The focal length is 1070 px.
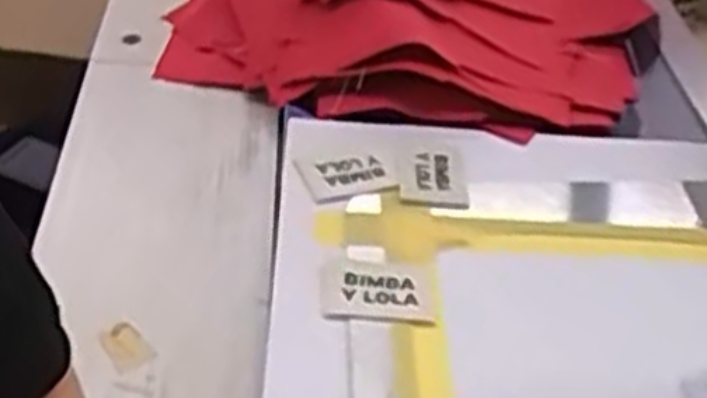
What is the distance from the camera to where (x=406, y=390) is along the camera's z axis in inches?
17.15

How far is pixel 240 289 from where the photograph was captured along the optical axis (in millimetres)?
488

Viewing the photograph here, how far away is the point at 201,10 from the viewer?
66.7 centimetres

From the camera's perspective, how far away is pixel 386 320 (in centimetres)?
46.2

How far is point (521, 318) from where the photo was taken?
478 mm

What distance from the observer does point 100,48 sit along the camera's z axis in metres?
0.639

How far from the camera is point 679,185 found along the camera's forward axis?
576 millimetres

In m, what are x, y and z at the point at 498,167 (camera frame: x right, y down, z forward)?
(0.075, -0.016, 0.557)

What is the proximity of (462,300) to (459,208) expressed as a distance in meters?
0.060

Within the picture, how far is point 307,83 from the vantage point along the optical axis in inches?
22.99

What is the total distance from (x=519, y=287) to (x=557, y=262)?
0.027 m

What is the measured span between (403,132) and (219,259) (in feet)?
0.399

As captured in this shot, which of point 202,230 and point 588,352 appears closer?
point 588,352

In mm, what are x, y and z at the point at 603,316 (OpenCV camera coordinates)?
(111, 52, 477)

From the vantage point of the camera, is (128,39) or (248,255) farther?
(128,39)

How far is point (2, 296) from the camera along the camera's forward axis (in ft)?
1.109

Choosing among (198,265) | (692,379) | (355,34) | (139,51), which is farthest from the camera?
(139,51)

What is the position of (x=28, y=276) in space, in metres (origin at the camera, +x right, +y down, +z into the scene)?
(-0.105, 0.025, 0.348)

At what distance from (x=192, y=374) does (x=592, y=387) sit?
0.555 feet

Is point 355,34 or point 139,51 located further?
point 139,51

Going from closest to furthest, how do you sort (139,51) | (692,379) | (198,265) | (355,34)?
1. (692,379)
2. (198,265)
3. (355,34)
4. (139,51)

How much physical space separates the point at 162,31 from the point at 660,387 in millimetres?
373

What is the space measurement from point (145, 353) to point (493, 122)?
0.748ft
